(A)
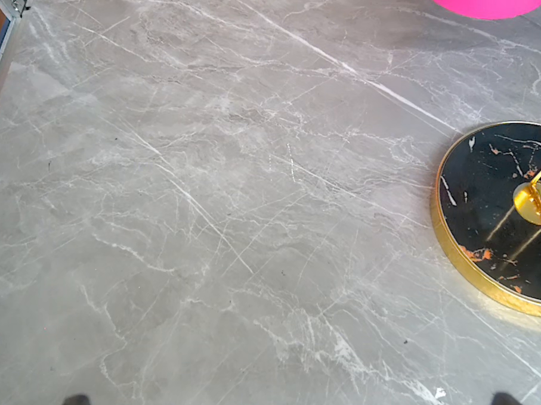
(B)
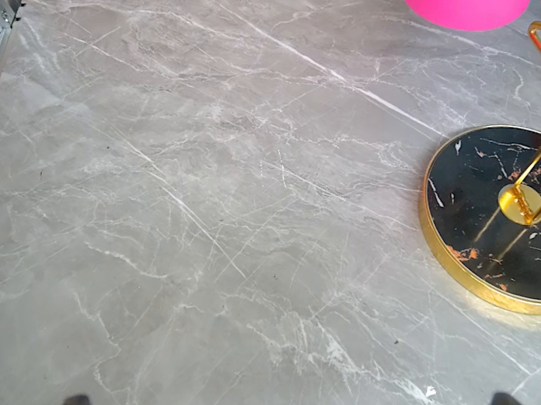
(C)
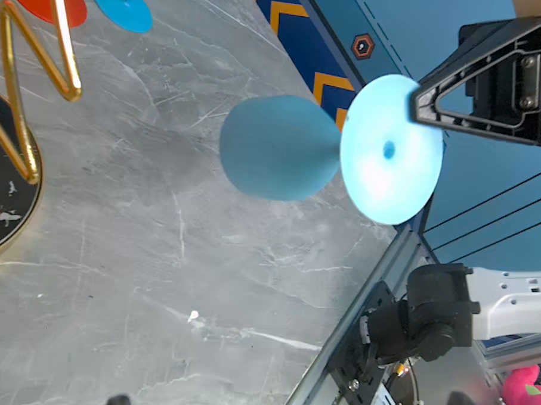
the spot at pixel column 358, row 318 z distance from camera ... 21.1 inches.
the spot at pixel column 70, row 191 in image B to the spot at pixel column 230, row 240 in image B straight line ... 6.5 inches.
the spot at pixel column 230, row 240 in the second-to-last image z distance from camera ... 13.8 inches.
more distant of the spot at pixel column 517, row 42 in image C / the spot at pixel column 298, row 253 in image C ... The spot at pixel column 298, row 253 in image C.
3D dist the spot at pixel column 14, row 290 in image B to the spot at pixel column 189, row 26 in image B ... 12.9 inches.
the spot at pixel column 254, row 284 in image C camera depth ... 17.6 inches.
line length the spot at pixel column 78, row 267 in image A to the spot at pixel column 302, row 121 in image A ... 9.2 inches.
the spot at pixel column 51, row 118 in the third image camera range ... 14.5 inches.
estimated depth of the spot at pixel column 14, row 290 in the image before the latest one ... 13.9 inches.
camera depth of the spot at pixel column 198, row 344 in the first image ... 12.2 inches.
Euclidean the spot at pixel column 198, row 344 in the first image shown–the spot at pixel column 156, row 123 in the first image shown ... 8.4 inches.
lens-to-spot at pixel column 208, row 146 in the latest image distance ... 19.3 inches.
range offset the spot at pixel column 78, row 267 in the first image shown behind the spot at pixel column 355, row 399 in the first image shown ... 2.8 inches.
